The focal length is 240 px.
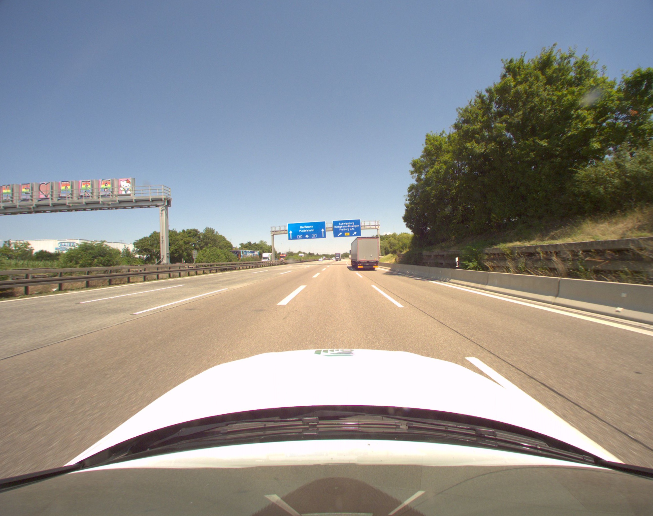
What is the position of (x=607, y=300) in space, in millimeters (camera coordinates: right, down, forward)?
(7034, 1108, 6230)

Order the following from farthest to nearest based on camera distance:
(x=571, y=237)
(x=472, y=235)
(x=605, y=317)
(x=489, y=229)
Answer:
(x=472, y=235) → (x=489, y=229) → (x=571, y=237) → (x=605, y=317)

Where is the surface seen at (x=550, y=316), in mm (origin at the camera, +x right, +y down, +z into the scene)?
(5440, 1462, 6054)

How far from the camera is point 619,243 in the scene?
7.01 metres

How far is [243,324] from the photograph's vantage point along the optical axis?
581 centimetres

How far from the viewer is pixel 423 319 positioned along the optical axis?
5.89m

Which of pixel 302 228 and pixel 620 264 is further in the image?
pixel 302 228

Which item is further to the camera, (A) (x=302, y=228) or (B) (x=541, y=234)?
(A) (x=302, y=228)

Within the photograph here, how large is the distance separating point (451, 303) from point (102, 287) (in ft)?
60.6

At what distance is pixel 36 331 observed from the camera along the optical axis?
5395mm

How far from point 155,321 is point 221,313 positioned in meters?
1.54

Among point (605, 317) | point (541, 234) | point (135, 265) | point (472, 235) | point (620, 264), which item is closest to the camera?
point (605, 317)

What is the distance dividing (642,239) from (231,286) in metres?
16.0

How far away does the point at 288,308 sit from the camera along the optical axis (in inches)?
298

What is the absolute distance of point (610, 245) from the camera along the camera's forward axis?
7269mm

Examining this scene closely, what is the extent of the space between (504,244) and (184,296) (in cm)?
1465

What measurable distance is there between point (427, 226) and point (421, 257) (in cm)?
535

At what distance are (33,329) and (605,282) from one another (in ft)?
45.3

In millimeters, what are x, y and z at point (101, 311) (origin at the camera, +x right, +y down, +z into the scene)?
(-6904, 1633, 7345)

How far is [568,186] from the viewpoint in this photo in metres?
10.1

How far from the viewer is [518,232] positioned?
41.6 ft

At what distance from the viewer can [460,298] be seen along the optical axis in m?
8.91

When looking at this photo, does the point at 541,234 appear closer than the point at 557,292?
No
